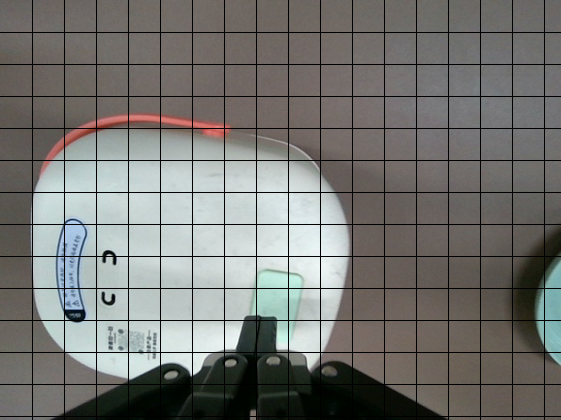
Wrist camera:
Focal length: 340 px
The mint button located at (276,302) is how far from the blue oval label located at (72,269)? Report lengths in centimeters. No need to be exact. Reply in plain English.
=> About 12cm.
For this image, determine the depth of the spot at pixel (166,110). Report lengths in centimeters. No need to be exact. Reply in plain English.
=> Roughly 34cm.
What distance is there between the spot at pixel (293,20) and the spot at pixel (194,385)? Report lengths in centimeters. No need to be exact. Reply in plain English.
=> It comes to 32cm.
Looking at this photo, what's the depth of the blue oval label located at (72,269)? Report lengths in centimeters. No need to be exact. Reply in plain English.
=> The depth is 19cm.
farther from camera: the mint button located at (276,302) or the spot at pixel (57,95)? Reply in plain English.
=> The spot at pixel (57,95) lies farther out.
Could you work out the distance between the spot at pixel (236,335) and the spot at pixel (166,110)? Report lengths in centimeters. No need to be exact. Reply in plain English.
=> It's about 25cm.
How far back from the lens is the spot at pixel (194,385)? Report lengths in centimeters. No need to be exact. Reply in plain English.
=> The depth is 11cm.
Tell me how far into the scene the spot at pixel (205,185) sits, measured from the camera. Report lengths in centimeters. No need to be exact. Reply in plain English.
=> 17cm or so.
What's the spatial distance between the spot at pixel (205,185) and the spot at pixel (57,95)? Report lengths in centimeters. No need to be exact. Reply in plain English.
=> Estimated: 28cm.
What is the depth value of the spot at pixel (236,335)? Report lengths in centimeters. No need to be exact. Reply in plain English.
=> 19cm, roughly.
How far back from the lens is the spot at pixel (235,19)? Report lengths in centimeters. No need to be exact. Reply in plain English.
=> Estimated at 32cm.
